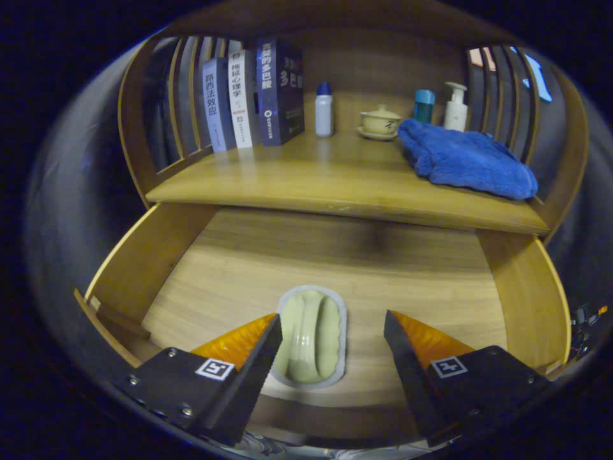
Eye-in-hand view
Check which of pixel (x=352, y=197) and pixel (x=237, y=183) is farther from the camera.
Pixel (x=237, y=183).
How much farther from the viewer is pixel (x=320, y=225) than pixel (x=236, y=379)? Give it in m.
0.285m.
What distance is pixel (x=232, y=322) from the camera at? Give it in m.
0.211m.
Which is nearest the camera out of pixel (x=509, y=258) and pixel (x=184, y=230)?
Pixel (x=509, y=258).
